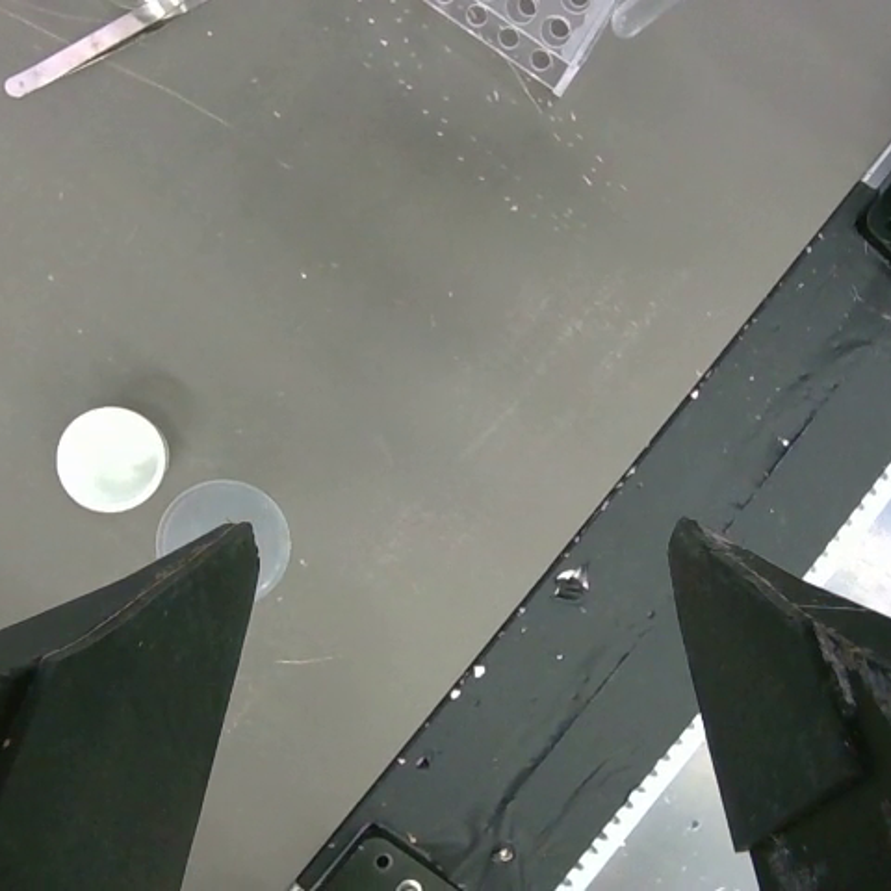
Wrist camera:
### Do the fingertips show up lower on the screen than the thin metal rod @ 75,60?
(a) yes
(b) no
(a) yes

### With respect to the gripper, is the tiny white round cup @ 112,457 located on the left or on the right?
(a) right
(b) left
(b) left

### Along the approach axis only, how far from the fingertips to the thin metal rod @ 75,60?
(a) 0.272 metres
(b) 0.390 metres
(a) 0.272 metres

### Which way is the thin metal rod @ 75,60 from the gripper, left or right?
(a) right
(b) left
(b) left

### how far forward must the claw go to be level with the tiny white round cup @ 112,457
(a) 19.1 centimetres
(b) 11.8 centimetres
(b) 11.8 centimetres

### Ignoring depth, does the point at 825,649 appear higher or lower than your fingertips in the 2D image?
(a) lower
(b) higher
(a) lower

